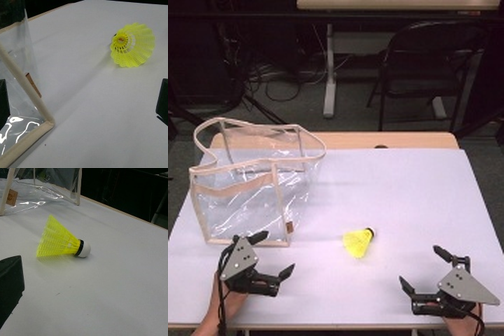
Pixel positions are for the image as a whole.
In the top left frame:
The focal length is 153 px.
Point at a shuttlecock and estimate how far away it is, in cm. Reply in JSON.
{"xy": [132, 44], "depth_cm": 23.9}
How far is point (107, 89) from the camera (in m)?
0.202
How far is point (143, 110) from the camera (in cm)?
17.1
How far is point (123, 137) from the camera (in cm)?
14.8
